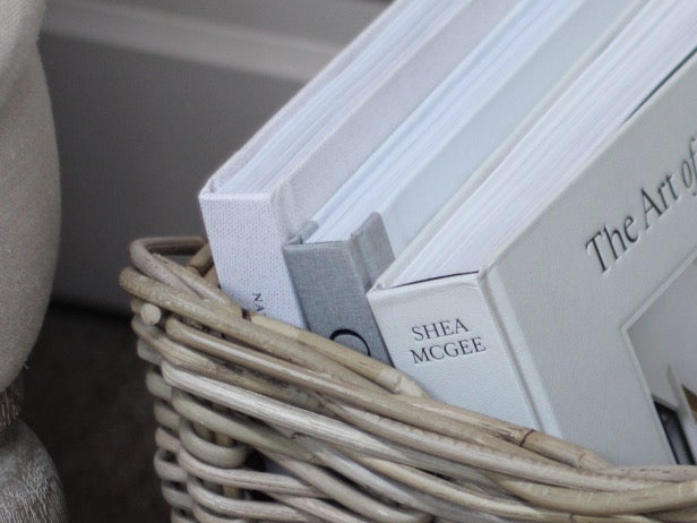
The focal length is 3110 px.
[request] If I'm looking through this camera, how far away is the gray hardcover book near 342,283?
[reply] Depth: 95.4 cm.
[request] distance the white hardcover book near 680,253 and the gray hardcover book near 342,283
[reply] My estimate is 11.9 cm.
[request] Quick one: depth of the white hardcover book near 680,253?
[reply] Depth: 101.2 cm.
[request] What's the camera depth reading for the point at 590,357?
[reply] It's roughly 96.4 cm from the lens.
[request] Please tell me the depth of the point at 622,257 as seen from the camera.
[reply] The depth is 98.1 cm.
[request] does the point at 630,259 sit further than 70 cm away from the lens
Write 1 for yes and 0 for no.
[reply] 1
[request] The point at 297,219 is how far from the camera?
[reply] 96.4 cm.
